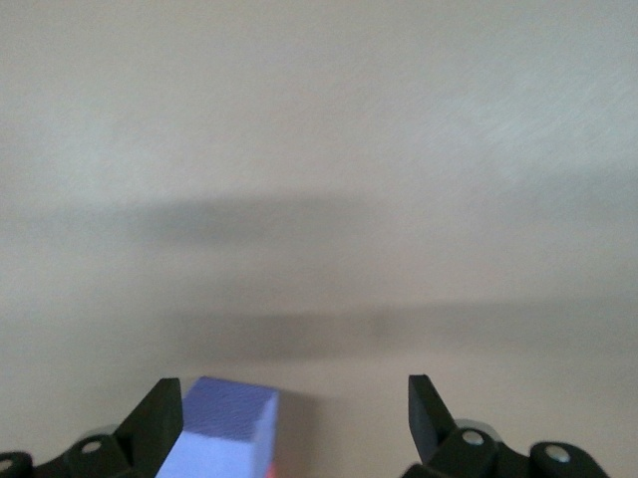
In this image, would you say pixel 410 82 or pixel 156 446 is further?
pixel 410 82

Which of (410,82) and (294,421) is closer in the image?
(410,82)

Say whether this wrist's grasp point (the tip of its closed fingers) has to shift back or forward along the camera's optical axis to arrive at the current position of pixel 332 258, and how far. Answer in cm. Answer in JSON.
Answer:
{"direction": "forward", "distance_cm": 8.9}

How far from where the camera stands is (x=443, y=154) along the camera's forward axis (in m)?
0.234

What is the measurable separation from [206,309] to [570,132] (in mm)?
255

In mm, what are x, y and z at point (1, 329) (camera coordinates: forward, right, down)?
(294, -246, 68)

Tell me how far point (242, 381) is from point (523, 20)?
289 mm

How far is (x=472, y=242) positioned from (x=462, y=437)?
15.5 centimetres

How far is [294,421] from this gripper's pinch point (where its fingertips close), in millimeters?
132

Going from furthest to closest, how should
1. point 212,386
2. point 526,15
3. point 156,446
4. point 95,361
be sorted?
point 95,361 → point 212,386 → point 526,15 → point 156,446

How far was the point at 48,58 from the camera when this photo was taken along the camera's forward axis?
10.01 inches

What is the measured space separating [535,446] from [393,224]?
0.521 feet

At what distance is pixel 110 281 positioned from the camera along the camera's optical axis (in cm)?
27.5

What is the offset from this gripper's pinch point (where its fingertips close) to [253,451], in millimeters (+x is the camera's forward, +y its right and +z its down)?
(62, -29, 65)

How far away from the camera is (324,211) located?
0.248 metres

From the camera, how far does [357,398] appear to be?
0.266 meters

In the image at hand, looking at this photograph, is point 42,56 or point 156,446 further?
point 42,56

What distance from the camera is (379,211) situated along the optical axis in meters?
0.244

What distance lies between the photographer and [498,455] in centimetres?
9.9

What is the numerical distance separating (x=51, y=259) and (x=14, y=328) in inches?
2.64

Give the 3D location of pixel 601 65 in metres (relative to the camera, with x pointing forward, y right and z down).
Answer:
(0.215, 0.158, -0.099)

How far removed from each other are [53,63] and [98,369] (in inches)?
8.63

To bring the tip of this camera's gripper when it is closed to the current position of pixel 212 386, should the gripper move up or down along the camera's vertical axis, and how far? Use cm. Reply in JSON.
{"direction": "down", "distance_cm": 4.2}

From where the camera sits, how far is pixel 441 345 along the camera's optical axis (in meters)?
0.253

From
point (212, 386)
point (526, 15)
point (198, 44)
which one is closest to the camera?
point (526, 15)

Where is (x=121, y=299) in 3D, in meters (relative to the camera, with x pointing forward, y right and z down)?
(0.277, -0.144, 0.042)

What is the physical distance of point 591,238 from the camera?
0.231 m
